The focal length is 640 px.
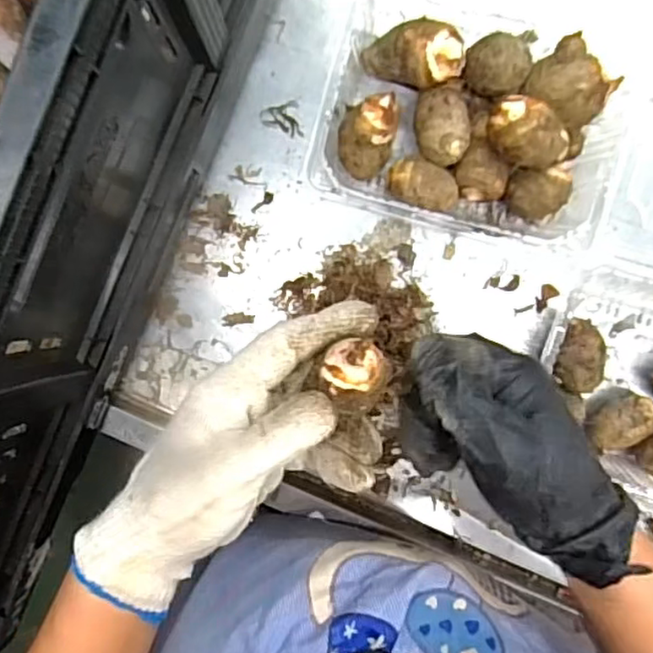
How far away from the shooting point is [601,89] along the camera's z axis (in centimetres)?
38.3

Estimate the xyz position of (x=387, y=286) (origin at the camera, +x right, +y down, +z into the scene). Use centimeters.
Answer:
(3.9, -2.6, 43.5)

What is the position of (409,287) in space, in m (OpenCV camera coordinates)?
(0.053, -0.026, 0.437)

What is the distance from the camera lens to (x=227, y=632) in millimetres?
336

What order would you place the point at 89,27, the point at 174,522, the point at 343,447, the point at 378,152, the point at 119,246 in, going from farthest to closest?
the point at 378,152 → the point at 119,246 → the point at 343,447 → the point at 174,522 → the point at 89,27

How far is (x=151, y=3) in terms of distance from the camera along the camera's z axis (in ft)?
0.91

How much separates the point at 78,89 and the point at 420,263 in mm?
275

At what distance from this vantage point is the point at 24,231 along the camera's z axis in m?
0.21

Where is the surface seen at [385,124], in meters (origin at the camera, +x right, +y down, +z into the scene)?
(0.033, -0.120, 0.391)

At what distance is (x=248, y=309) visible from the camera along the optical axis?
437 millimetres

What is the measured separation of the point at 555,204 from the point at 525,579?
0.806ft

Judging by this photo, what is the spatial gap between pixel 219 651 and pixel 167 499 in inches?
4.43

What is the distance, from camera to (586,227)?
387mm

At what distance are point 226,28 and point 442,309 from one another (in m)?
0.22

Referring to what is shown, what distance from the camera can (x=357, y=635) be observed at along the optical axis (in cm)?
31.7

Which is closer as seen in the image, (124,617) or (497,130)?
(124,617)

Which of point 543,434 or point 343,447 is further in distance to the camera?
point 343,447

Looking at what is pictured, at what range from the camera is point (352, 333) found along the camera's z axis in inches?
11.68

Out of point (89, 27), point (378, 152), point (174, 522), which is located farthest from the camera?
point (378, 152)

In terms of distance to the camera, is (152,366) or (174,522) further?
(152,366)

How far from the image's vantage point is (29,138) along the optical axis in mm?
192

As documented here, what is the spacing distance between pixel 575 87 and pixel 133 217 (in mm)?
259

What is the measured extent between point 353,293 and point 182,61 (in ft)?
0.58
